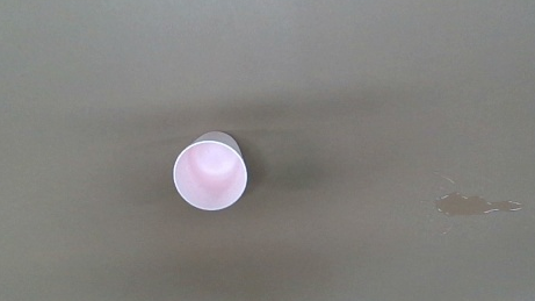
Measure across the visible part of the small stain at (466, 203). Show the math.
Actual size ≈ 11.1 cm
Edges: (435, 203), (520, 203)
Apparent size = 520 - 435 = 85 px
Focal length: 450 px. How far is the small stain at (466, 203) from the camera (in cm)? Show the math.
Depth = focal length · actual size / apparent size = 450 · 11.1 / 85 = 58.8 cm
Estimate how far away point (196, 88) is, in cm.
52.2
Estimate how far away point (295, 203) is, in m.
0.566
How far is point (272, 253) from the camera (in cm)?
58.5
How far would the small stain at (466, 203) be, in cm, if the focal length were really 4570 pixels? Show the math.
Depth = focal length · actual size / apparent size = 4570 · 11.1 / 85 = 596.8 cm
